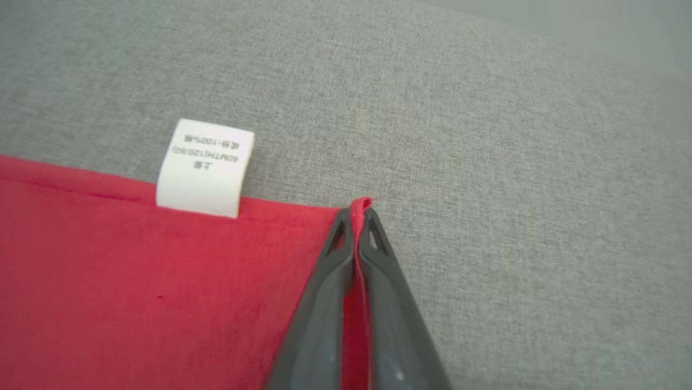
1. Between the surface at (330, 98) and the surface at (601, 53), which is at greater depth?
the surface at (601, 53)
2. I need to know: is the surface at (629, 102) over 70 millimetres from the camera?
yes
3. depth of the white care label
88 millimetres
